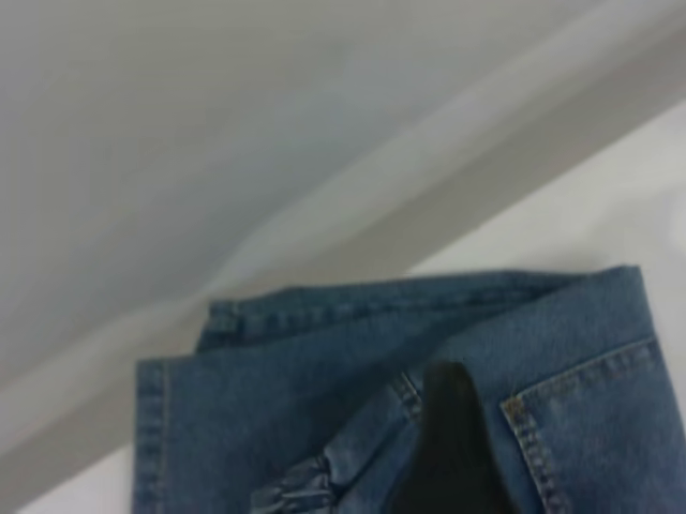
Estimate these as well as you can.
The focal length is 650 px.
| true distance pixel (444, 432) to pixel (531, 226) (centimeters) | 31.4 |
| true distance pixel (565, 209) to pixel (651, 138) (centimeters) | 7.1 |
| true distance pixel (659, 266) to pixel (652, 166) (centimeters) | 6.4 |
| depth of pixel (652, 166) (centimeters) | 40.2 |
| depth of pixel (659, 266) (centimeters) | 38.1 |
